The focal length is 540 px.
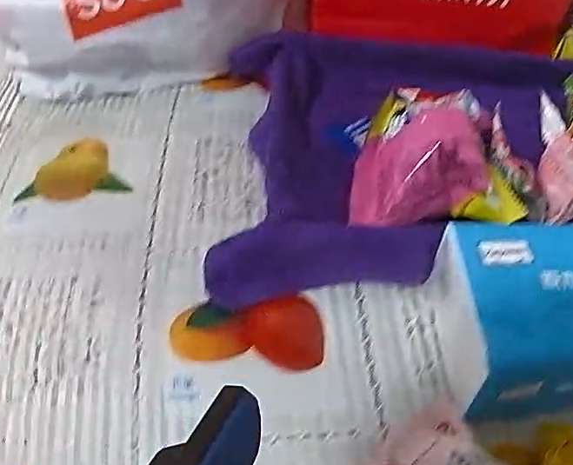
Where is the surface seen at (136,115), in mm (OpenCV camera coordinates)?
(-122, -92, 410)

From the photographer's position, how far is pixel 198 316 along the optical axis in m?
0.29

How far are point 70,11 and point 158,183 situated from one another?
15.3 cm

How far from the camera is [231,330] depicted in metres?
0.29

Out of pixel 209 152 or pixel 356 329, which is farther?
pixel 209 152

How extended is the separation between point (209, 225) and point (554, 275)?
0.673 ft

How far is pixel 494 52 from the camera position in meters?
0.42

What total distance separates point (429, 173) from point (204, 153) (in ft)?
0.54

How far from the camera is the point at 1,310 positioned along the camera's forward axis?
292 mm

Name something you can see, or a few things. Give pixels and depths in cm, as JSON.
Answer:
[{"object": "purple cloth", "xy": [310, 252], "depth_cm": 28.9}]

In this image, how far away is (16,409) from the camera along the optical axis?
0.25 meters

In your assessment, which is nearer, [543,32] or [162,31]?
[162,31]

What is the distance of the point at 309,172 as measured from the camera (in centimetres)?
34.4

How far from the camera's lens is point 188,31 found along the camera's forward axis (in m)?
0.39

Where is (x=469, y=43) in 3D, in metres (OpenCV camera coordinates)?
(0.154, -0.170, 0.431)

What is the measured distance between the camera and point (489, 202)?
0.30 m

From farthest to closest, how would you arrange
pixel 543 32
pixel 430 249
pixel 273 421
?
pixel 543 32
pixel 430 249
pixel 273 421

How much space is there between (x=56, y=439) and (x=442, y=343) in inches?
8.39
